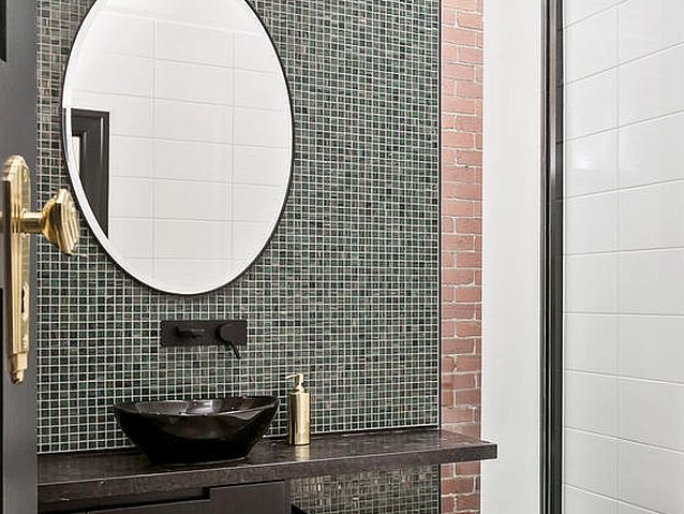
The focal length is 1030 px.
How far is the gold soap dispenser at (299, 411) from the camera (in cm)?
309.2
